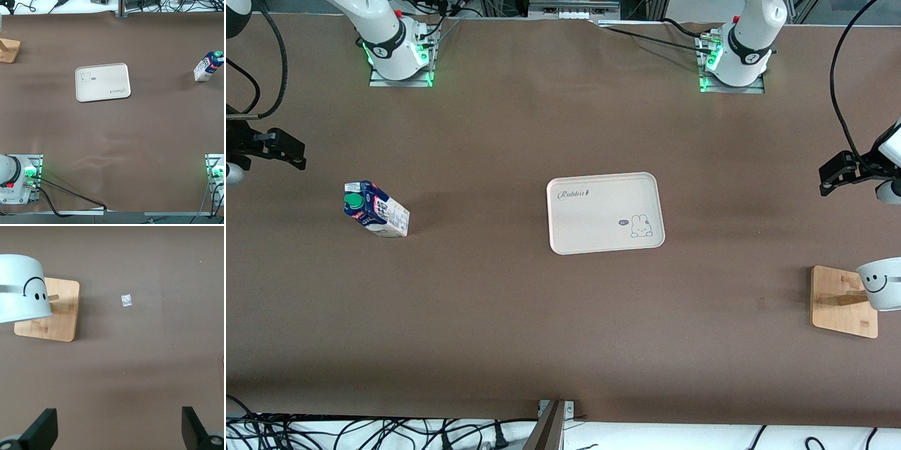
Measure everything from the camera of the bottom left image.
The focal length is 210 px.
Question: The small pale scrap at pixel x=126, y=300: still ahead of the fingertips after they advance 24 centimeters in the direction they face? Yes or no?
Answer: Yes.

